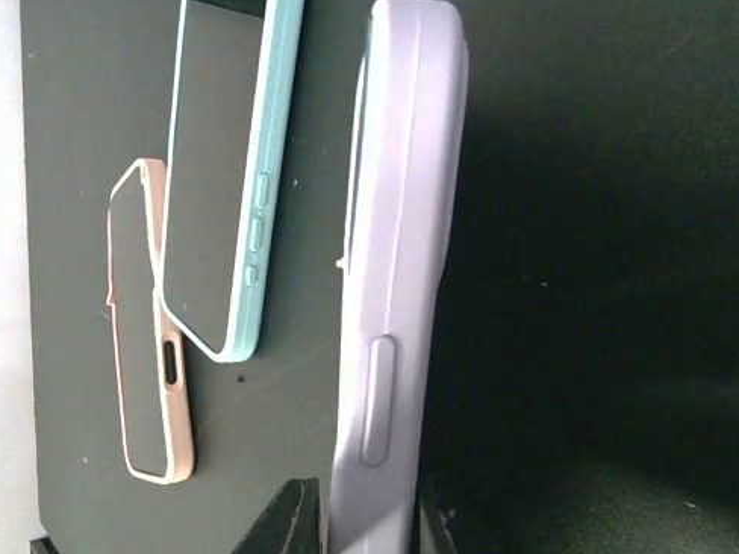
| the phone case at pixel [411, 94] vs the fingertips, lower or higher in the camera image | higher |
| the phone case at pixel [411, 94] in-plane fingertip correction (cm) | 0 to the right, 6 up |
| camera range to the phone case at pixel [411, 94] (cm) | 7 |
